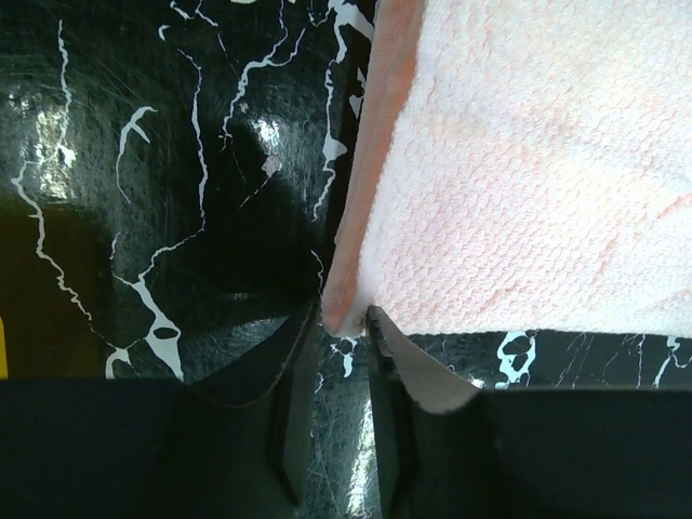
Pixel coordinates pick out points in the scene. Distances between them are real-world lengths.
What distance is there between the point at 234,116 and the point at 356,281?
6.3 cm

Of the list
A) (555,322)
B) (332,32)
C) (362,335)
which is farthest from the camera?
(555,322)

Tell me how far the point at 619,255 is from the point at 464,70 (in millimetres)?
113

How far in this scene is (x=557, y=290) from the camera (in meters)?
0.176

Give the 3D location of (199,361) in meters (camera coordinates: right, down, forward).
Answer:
(-0.052, 0.035, 0.148)

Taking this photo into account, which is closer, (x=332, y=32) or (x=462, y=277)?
(x=332, y=32)

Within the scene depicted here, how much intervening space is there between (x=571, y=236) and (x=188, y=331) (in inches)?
5.90

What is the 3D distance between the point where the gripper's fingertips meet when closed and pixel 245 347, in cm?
3.7

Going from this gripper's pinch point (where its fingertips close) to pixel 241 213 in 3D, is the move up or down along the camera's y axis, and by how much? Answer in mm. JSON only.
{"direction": "up", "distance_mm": 35}

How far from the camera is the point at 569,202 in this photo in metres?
0.161

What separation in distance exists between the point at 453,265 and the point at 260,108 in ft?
0.279

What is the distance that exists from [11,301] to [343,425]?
0.129m

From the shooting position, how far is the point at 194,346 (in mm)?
145

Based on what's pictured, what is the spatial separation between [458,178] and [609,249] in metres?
0.085

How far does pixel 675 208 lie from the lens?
0.181 metres

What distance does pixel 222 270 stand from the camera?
0.139m

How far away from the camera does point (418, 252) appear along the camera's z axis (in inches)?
5.83

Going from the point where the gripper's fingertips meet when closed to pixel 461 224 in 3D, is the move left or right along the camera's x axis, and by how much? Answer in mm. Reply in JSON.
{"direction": "right", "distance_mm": 42}

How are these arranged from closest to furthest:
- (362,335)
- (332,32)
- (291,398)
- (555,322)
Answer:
1. (291,398)
2. (332,32)
3. (362,335)
4. (555,322)

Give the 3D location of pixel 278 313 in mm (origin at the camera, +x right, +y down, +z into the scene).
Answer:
(-25, 18, 152)

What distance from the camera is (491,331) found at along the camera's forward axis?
19.4 centimetres

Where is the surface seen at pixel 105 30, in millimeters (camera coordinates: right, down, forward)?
(-61, -59, 105)

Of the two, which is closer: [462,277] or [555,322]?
[462,277]

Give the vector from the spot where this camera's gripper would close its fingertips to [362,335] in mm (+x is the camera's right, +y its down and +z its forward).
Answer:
(7, 7, 4)

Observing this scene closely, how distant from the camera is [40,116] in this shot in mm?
107

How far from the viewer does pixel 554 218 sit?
16.2cm

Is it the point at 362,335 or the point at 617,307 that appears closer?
the point at 362,335
